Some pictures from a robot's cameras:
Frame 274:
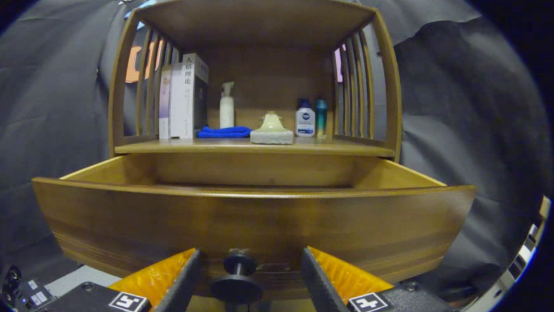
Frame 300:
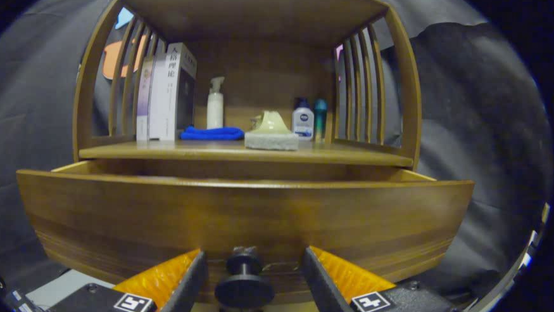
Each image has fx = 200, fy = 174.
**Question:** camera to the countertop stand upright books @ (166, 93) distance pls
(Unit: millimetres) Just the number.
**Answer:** 384

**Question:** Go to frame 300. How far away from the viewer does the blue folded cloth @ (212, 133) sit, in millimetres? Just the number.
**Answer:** 430

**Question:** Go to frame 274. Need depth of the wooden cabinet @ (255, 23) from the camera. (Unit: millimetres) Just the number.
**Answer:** 447

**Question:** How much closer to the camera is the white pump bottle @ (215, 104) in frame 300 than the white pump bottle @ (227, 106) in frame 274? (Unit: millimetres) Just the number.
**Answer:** 82

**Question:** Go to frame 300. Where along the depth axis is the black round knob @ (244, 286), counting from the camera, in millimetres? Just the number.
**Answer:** 96

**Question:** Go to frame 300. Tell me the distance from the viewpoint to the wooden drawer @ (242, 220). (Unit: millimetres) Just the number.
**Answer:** 129

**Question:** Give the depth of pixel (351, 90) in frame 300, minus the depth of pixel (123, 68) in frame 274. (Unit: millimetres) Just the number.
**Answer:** 205

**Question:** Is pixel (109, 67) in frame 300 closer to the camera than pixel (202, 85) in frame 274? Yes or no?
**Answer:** no

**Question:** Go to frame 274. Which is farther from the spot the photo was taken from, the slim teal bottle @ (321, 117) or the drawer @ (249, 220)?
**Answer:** slim teal bottle

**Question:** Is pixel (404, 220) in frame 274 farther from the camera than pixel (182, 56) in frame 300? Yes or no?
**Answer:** no

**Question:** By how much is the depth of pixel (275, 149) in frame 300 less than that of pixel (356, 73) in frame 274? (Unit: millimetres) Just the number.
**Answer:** 203

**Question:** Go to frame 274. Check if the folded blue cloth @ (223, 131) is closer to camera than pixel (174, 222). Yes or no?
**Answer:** no

